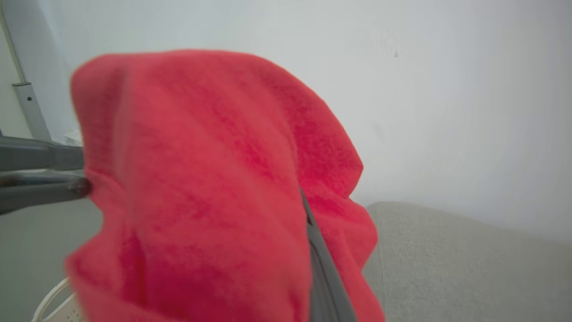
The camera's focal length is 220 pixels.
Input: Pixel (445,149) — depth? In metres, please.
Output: Its depth is about 0.493 metres.
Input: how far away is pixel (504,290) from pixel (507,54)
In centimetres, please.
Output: About 42.6 centimetres, straight-line.
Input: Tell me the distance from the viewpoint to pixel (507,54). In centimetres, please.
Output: About 38.3 centimetres.
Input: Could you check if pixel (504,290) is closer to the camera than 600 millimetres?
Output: Yes
